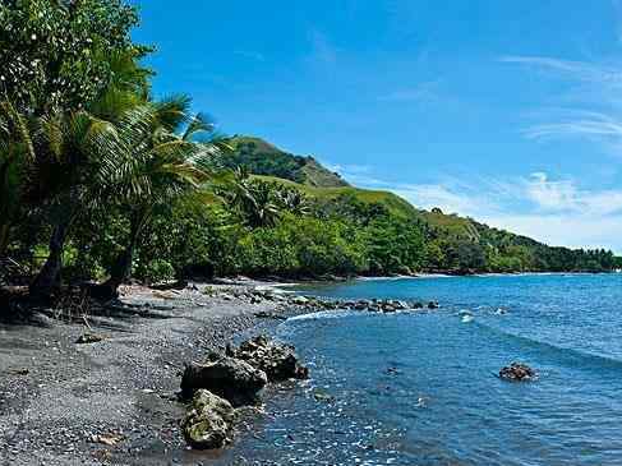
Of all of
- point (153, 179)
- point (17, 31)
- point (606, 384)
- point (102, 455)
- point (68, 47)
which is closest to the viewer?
point (102, 455)

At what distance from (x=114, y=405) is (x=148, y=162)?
1549cm

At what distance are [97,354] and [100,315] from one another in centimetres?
798

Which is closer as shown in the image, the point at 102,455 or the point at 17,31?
the point at 102,455

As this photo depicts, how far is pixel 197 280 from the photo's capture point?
68891 millimetres

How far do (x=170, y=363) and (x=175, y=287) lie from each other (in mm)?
27035

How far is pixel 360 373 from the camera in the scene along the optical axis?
863 inches

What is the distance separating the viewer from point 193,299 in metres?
40.8

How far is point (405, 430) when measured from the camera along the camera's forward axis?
1459cm

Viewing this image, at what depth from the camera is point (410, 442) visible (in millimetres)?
13652

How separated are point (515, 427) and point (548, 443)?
1459mm

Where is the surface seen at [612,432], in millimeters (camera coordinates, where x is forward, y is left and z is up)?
(15434, -7767, -5136)

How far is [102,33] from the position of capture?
90.4 ft

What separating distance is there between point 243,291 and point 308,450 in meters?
45.3

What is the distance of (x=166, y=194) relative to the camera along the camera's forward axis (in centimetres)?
2940

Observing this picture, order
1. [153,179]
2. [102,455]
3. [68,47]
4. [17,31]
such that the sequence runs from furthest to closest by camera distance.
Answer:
[153,179] → [68,47] → [17,31] → [102,455]

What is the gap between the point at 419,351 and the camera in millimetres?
28582

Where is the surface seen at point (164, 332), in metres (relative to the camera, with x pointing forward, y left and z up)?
(24.64, 5.89, -4.00)

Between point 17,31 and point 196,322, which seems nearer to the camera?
point 17,31

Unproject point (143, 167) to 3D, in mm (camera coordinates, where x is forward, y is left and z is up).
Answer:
(26516, 7215, 2810)

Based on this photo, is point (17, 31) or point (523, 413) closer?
point (17, 31)

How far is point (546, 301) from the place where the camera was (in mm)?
75759

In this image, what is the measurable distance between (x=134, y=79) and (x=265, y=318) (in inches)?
668
